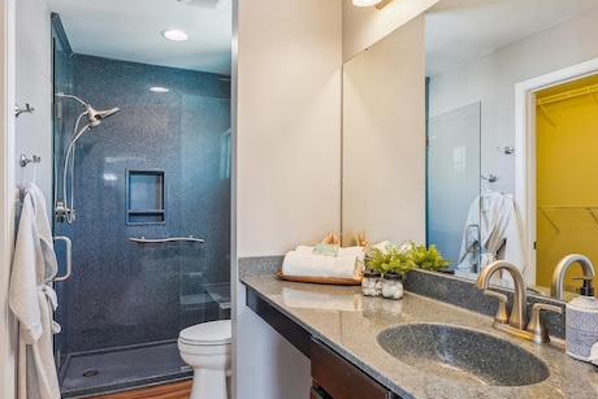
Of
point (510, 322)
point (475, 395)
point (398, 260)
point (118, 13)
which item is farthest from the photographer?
point (118, 13)

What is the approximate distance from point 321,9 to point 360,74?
43 cm

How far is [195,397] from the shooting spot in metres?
2.37

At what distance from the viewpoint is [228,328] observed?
257cm

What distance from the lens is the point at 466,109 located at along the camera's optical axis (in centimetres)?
156

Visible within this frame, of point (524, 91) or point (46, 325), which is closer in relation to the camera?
point (524, 91)

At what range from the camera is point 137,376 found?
2.79 m

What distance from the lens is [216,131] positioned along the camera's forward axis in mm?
3621

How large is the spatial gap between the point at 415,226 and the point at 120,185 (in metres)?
2.54

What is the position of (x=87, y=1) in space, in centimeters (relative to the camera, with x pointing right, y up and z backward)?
(-123, 115, -248)

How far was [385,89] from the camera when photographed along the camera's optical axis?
2.01 metres

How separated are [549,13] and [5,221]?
202 cm

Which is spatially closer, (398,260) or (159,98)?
(398,260)

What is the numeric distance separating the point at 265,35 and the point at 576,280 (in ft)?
5.62

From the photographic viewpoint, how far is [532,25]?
1.30m

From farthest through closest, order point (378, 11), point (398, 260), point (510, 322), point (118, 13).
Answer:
point (118, 13) → point (378, 11) → point (398, 260) → point (510, 322)

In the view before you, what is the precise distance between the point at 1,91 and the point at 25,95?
42 cm

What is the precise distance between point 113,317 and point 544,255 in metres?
3.18

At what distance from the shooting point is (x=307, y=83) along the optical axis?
2180 millimetres

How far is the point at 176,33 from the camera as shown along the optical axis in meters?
2.89

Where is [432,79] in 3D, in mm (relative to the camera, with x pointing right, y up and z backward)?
(560, 496, -1705)

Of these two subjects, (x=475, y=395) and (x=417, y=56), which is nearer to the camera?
(x=475, y=395)

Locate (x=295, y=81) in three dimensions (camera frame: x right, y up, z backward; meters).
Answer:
(-0.01, 0.61, -2.15)
